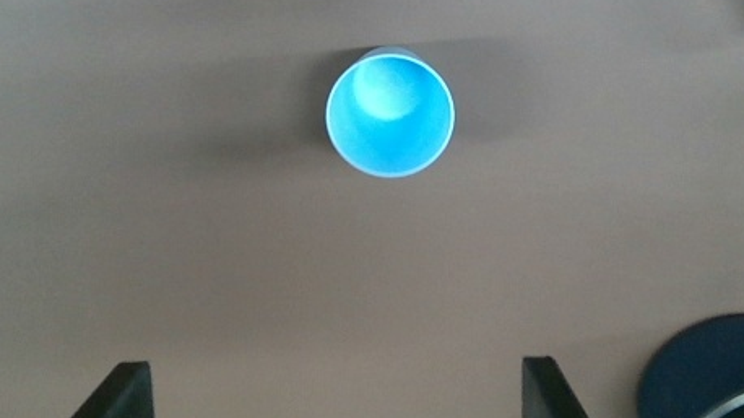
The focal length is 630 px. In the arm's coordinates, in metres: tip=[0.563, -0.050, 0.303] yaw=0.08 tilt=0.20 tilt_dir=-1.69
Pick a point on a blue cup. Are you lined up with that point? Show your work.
Blue cup: pixel (389, 106)
Going straight down, the gripper lands at: (378, 89)
Offset right in the picture: about 0.008 m
Offset up in the picture: about -0.013 m
Picture right, in the arm's axes = (cos(yaw), sin(yaw)) = (cos(0.08), sin(0.08)) = (0.997, 0.080)
Picture up, in the arm's axes = (-sin(yaw), cos(yaw)) = (-0.080, 0.997)
Move = offset right * picture right + offset up * picture up = 0.008 * (0.997, 0.080) + (-0.013) * (-0.080, 0.997) = (0.009, -0.012) m
Goal = tip + move = (0.563, -0.050) + (0.009, -0.012) = (0.572, -0.062) m
Length of the move = sqrt(0.009^2 + (-0.012)^2) = 0.015 m
Lined up (within 0.02 m)? 0.015 < 0.02, so yes
